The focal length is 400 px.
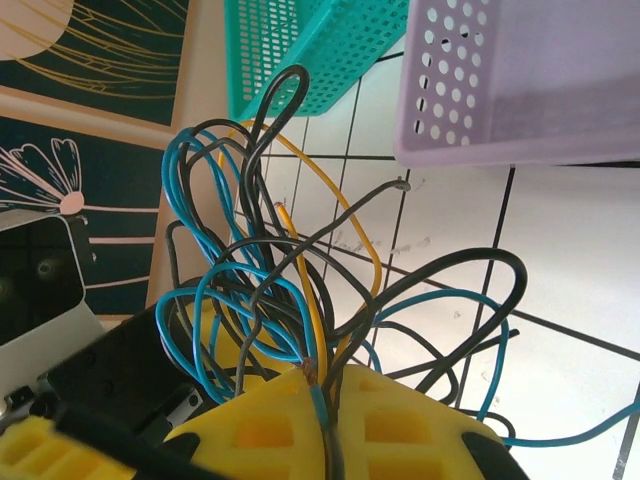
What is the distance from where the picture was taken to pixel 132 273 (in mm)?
710

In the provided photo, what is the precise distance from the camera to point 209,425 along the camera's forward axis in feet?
0.22

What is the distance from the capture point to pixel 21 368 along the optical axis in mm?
154

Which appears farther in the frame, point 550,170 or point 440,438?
point 550,170

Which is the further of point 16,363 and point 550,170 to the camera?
point 550,170

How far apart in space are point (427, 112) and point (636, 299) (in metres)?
0.16

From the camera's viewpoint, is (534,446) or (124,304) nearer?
(534,446)

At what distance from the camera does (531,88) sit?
26.5cm

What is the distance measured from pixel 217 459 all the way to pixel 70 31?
2.428 ft

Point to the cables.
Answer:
[290, 260]

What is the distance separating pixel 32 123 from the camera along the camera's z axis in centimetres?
59.3

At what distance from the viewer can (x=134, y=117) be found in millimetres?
663

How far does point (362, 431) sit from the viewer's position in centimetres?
6.4

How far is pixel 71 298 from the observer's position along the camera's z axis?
0.555 feet

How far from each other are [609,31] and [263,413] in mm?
284

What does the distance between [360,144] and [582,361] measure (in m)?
0.28

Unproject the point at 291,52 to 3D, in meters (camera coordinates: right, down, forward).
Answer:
(-0.024, -0.164, 0.336)

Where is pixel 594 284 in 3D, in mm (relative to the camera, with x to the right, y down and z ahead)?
(157, 23, 224)
